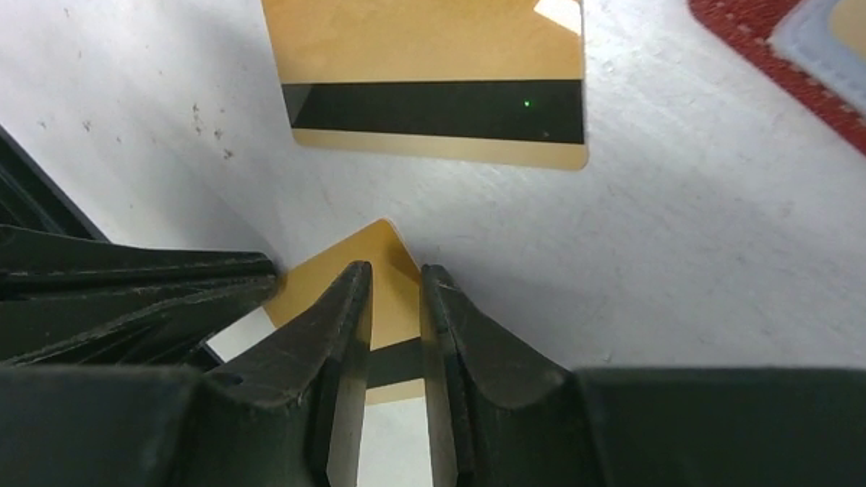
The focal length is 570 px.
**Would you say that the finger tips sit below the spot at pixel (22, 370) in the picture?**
no

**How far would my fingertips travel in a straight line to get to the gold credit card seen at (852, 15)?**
10.7 centimeters

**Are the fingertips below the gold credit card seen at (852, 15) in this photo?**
yes

